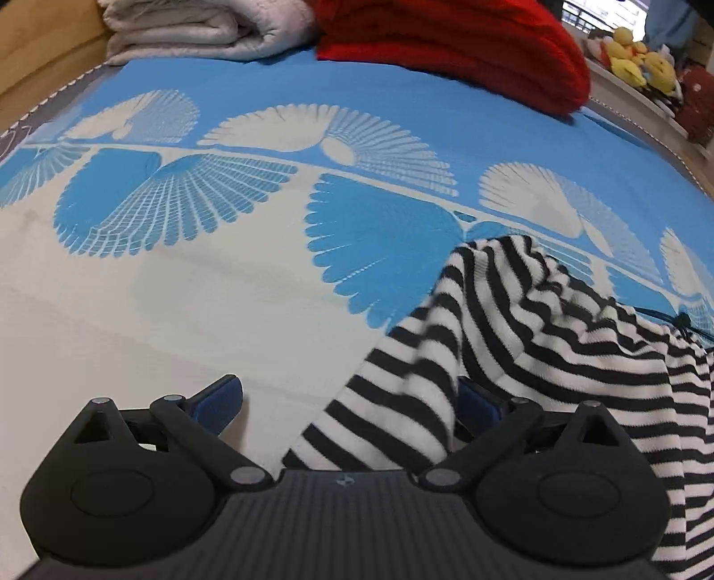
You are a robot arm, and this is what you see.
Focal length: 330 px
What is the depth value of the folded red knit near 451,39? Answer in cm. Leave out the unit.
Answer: 44.9
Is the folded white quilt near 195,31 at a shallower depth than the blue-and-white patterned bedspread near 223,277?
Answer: No
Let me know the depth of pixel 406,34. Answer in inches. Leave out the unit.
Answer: 18.3
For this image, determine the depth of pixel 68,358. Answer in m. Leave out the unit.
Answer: 0.163
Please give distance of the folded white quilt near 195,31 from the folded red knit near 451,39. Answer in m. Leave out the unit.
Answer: 0.518
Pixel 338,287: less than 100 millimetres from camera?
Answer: No
